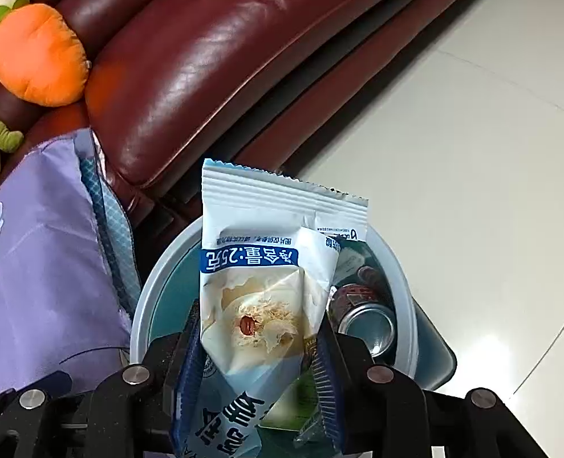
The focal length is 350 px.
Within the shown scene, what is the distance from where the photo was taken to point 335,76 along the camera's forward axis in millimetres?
647

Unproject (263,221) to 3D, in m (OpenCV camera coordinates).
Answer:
(-0.005, -0.002, 0.097)

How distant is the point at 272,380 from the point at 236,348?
1.5 cm

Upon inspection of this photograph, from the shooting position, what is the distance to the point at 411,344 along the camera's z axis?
19.2 cm

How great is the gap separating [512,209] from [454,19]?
2.204 ft

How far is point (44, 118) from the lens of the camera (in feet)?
2.41

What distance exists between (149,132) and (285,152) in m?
0.29

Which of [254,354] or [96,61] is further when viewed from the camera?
[96,61]

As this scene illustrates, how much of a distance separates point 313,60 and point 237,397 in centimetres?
62.2

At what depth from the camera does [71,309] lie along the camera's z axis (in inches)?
10.77

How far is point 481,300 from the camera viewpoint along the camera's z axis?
0.55 meters

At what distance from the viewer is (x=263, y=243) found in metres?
0.10

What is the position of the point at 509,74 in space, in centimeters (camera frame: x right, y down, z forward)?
(59.7, -39.0, 70.2)

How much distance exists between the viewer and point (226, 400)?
9.4 cm

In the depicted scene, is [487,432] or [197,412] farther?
[197,412]

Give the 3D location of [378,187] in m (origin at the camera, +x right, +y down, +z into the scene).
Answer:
(0.211, -0.089, 0.742)

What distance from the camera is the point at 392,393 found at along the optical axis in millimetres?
70

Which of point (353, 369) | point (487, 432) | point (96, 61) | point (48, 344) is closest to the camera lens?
point (487, 432)

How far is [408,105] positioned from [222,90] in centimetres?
50.8

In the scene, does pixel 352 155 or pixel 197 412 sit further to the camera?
pixel 352 155

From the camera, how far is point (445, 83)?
776mm

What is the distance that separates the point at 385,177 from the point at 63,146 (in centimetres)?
63.7

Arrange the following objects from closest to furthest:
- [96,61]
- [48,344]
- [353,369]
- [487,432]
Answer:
[487,432], [353,369], [48,344], [96,61]
